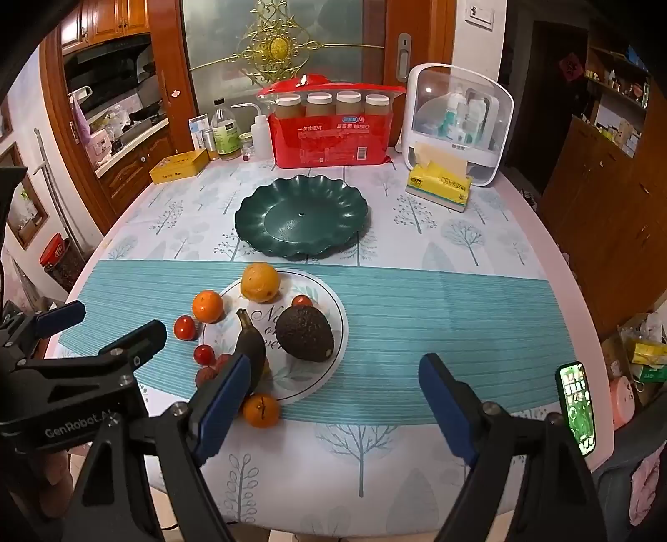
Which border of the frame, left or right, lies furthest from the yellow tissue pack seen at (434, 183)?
left
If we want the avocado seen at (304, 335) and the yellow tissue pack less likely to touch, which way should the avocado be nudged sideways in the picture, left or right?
left
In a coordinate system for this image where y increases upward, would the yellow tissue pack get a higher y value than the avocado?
yes
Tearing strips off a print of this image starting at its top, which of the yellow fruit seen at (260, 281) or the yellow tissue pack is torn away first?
the yellow tissue pack
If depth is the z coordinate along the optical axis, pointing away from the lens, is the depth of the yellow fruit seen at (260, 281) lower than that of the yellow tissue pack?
yes
